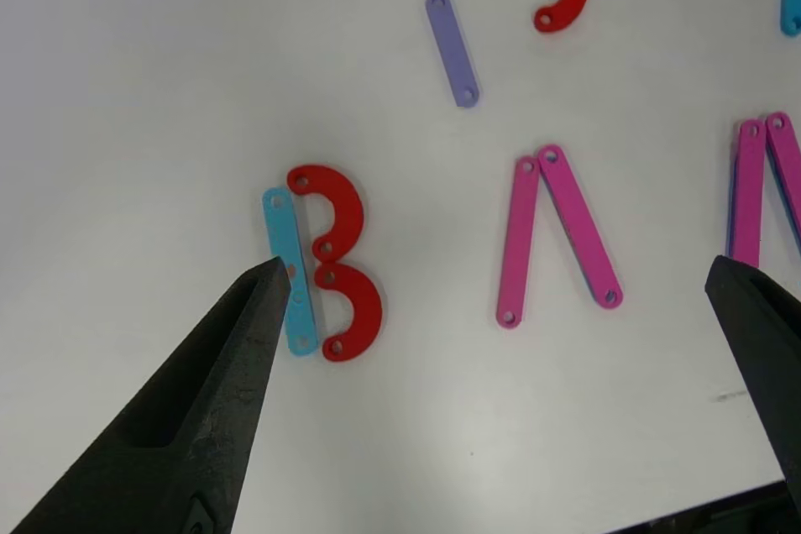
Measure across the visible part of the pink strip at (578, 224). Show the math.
Real size ≈ 13.1 cm
Opposite edges: (547, 146), (613, 307)
Size in pixels = √((613 − 547)² + (307 − 146)²) = 174 px
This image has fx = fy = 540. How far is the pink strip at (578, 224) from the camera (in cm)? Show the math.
Distance from the camera = focal length × real size ÷ size in pixels = 540 × 13.1 ÷ 174 = 40.7 cm
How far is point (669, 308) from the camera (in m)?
0.41
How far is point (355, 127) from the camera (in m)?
0.40
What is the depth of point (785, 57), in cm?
42.9
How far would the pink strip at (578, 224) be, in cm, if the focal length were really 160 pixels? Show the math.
Distance from the camera = focal length × real size ÷ size in pixels = 160 × 13.1 ÷ 174 = 12.0 cm
